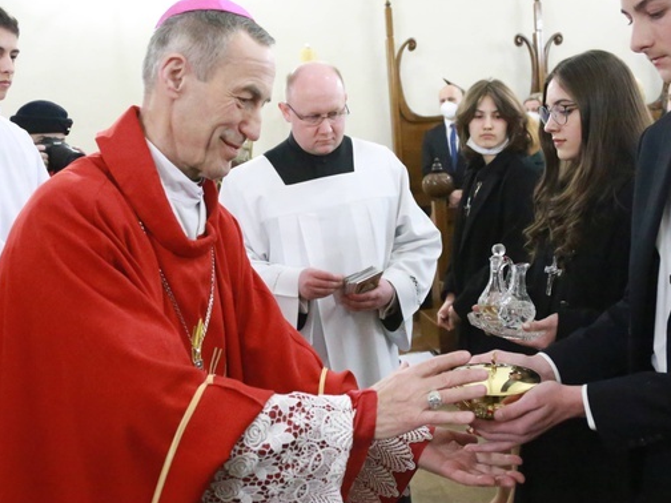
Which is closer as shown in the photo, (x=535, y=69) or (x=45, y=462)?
(x=45, y=462)

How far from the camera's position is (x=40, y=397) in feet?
4.24

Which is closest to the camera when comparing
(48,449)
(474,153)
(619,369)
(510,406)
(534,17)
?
(48,449)

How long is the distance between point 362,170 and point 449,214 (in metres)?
1.91

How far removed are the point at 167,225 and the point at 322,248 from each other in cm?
150

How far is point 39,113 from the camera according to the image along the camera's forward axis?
14.3 ft

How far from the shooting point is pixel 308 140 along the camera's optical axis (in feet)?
9.79

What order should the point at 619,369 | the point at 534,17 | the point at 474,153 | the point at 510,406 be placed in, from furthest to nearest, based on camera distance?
the point at 534,17 → the point at 474,153 → the point at 619,369 → the point at 510,406

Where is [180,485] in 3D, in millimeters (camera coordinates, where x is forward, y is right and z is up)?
(1236, -263, -395)

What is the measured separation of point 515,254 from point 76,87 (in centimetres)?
605

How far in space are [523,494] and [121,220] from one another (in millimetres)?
1579

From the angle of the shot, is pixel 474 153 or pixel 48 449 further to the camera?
pixel 474 153

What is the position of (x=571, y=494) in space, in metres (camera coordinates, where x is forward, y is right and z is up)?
(2.19, 0.71, -0.72)

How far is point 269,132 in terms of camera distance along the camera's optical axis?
26.5 ft

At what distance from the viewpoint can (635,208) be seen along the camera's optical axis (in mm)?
1778

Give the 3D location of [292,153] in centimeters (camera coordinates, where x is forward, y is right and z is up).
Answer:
(307, -19, 42)

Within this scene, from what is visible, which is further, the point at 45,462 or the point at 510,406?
the point at 510,406

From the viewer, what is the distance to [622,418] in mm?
1529

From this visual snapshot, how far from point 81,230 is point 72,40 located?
7.05 meters

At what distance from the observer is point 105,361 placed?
1.27 meters

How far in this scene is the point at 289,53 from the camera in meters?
8.00

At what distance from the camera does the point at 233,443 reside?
1.26 meters

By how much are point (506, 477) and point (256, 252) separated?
1698mm
